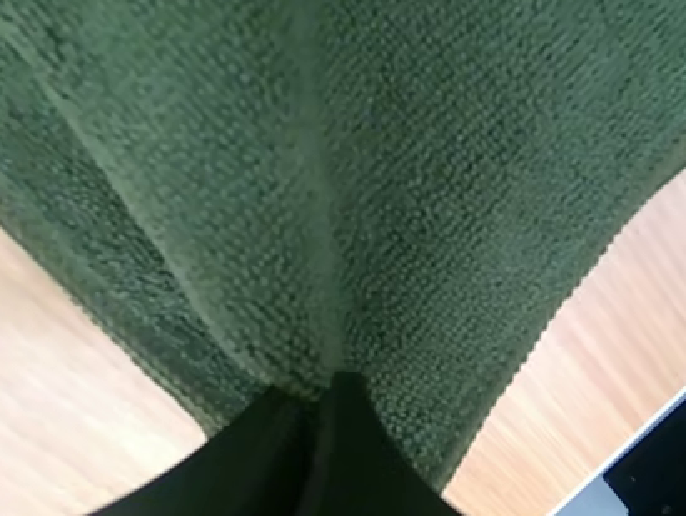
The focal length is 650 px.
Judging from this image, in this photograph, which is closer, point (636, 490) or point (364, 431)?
point (364, 431)

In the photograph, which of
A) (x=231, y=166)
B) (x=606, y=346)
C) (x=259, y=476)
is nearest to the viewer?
(x=259, y=476)

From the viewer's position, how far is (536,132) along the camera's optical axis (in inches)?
5.40

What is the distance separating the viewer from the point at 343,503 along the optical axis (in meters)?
0.07

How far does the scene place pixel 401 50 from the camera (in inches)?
5.08

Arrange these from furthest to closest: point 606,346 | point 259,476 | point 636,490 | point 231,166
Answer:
point 636,490
point 606,346
point 231,166
point 259,476

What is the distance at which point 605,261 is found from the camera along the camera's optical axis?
0.514ft

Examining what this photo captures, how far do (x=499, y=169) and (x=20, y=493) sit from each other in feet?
0.41

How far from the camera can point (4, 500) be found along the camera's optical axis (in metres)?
0.14

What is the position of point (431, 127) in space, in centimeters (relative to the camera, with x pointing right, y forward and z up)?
(1.9, 13.4, 2.7)

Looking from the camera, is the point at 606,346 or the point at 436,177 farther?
the point at 606,346

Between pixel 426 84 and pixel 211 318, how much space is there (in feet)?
0.21

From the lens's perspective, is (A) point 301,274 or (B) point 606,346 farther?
(B) point 606,346

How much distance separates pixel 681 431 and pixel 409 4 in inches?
23.24

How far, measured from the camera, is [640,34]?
0.14m

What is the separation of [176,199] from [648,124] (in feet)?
0.34

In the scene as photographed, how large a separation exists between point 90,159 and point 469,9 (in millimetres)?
80

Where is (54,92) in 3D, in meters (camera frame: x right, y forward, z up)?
(-0.053, 0.123, 0.031)

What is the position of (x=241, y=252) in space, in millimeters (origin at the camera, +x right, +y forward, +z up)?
(-20, 130, 1)

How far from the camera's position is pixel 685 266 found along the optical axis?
0.16 metres

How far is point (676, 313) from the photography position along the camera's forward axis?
6.49 inches

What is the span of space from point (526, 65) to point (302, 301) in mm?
68

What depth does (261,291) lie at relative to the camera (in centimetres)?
13.2
